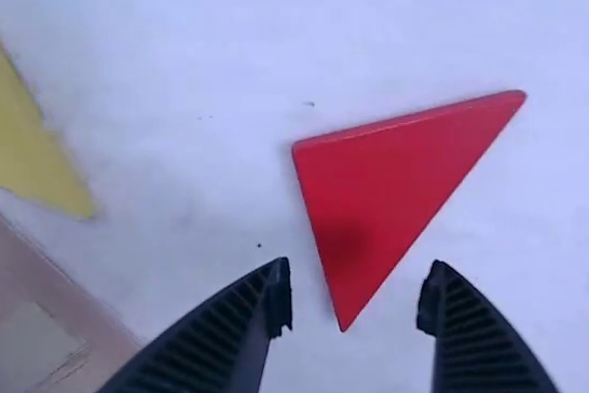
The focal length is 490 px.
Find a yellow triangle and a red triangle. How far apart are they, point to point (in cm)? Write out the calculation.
Yellow triangle: pixel (9, 135), depth ≈ 14.8 cm
Red triangle: pixel (393, 185), depth ≈ 15.4 cm
Gap in the image plane ≈ 11.9 cm
Depth gap = 15.4 − 14.8 = 0.6 cm
Distance = √(gap in the image plane² + depth gap²) = √(11.9² + 0.6²) = 11.9 cm
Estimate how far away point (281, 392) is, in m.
0.196
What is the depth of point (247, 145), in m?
0.153
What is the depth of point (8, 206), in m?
0.166
